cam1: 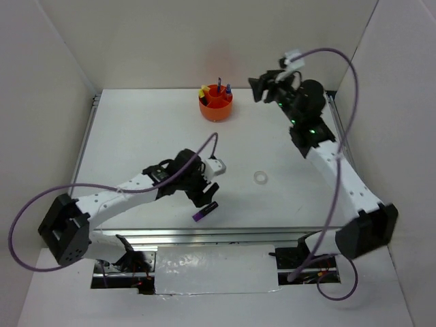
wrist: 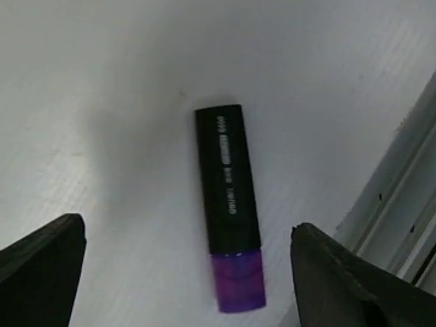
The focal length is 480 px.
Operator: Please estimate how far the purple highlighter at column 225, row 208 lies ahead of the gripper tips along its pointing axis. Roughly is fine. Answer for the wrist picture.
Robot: 56 millimetres from the fingertips.
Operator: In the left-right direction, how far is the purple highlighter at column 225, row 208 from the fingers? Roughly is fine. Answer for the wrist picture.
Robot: About 16 millimetres to the right, I think.
